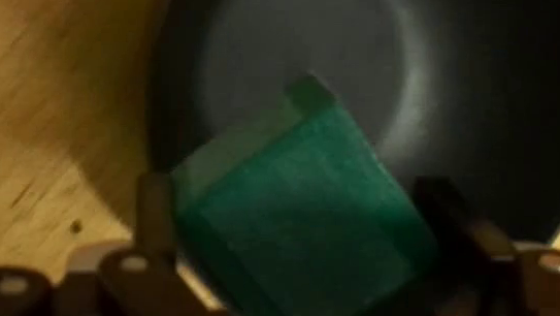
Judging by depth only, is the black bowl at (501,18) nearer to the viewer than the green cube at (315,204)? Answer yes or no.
no
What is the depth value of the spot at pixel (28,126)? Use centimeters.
About 24.4 cm.
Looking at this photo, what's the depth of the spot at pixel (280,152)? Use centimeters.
It's roughly 14.9 cm from the lens.
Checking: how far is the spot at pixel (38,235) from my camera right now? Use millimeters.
I'd estimate 252 mm.
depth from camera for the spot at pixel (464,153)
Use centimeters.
That's 27.2 cm.
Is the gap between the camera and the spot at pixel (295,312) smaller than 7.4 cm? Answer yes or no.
no
